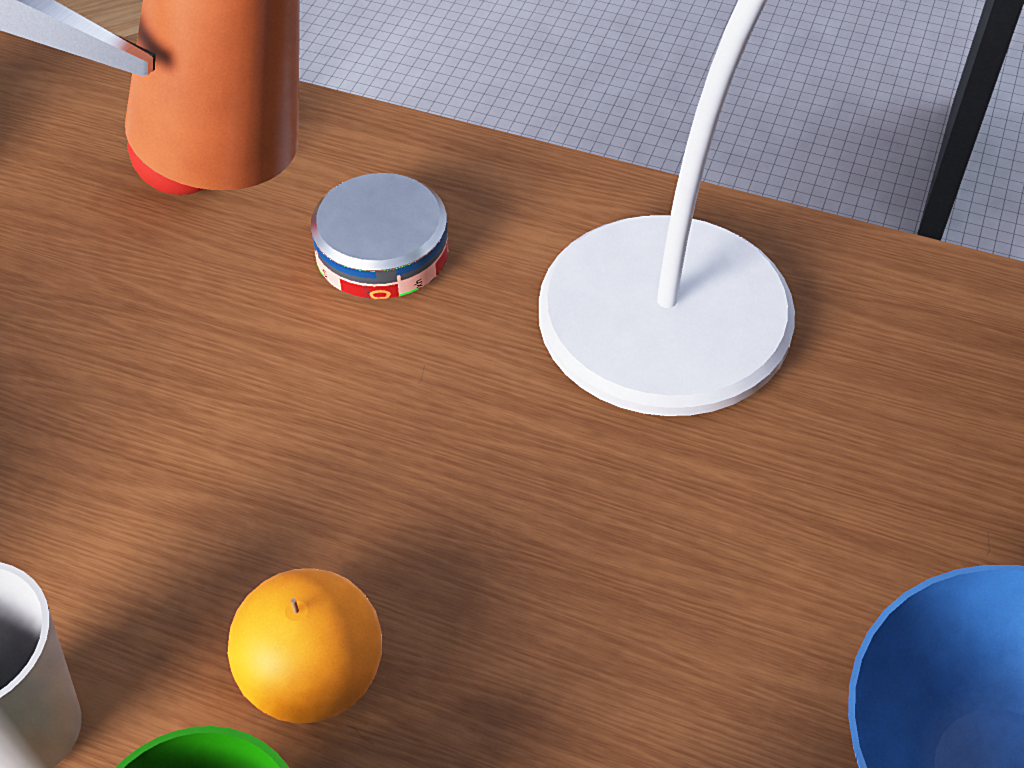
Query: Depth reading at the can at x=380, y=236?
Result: 82.0 centimetres
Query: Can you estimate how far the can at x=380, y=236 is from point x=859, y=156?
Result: 136.9 centimetres
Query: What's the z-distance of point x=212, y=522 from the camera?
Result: 73.5 centimetres
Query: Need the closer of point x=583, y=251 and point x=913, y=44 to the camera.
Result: point x=583, y=251
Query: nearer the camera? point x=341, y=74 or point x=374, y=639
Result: point x=374, y=639
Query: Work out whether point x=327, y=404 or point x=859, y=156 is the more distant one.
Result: point x=859, y=156
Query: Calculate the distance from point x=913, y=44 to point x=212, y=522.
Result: 178.2 centimetres
